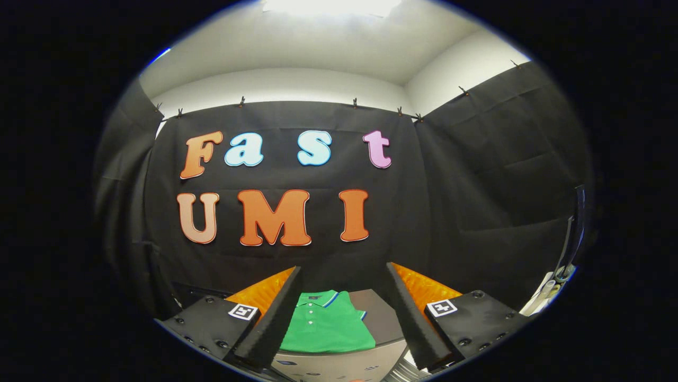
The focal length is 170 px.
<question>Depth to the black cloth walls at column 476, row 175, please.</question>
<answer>837 mm.</answer>
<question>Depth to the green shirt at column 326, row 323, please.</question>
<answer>359 mm.</answer>
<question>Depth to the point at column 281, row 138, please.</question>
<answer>1017 mm.</answer>
